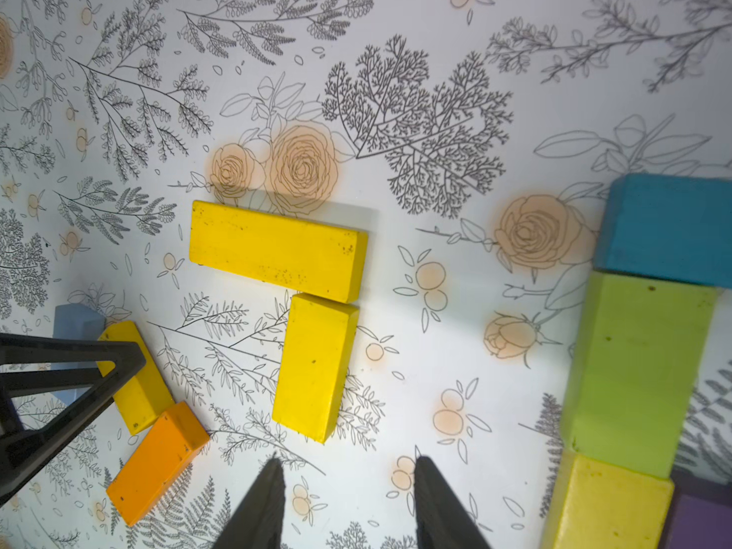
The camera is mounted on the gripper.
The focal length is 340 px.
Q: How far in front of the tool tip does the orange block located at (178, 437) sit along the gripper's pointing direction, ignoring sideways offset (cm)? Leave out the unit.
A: 7.1
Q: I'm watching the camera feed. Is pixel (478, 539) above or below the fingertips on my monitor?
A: below
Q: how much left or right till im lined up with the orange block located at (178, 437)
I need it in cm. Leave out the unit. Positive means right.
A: -9.5
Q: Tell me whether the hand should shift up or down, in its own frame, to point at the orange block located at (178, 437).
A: down
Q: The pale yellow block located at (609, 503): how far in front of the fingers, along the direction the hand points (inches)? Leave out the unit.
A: 0.4
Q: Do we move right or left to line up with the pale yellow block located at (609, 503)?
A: right
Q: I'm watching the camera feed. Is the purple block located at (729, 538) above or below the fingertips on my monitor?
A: below
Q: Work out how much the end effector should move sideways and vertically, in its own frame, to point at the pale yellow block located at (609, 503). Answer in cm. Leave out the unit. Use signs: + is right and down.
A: 9.1, 2.7
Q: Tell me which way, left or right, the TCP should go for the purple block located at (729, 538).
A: right
